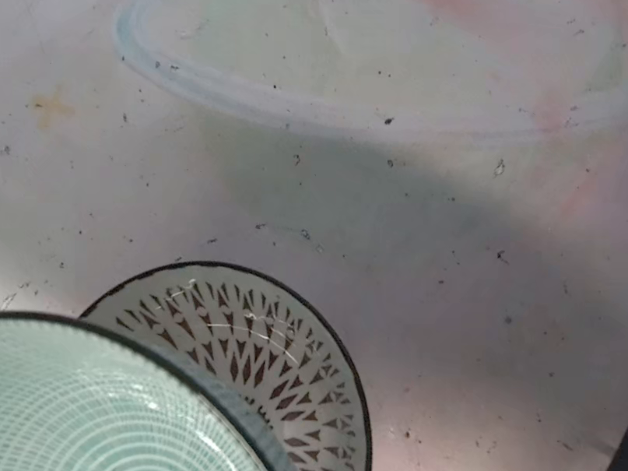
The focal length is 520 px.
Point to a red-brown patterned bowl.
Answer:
(275, 348)

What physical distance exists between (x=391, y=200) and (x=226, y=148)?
0.267ft

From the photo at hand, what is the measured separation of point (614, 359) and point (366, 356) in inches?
3.94

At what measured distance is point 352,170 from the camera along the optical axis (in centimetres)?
24.6

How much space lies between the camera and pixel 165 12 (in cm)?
28.4

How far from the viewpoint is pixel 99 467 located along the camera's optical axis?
12.7 centimetres

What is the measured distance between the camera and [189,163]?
25.8cm

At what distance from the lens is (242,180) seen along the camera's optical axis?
0.252 metres

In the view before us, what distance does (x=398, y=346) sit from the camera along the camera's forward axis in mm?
220

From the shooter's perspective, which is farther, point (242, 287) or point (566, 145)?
point (566, 145)

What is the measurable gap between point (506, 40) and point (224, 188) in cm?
14.5

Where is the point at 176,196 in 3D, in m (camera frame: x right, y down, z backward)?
(-0.064, -0.015, -0.254)

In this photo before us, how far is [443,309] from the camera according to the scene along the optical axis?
0.222m

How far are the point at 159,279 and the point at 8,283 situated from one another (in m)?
0.122

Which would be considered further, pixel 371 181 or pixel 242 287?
pixel 371 181

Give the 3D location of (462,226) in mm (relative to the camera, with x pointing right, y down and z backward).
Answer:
(65, -2, -232)

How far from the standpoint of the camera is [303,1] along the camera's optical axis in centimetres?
27.6

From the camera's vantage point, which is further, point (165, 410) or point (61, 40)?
point (61, 40)
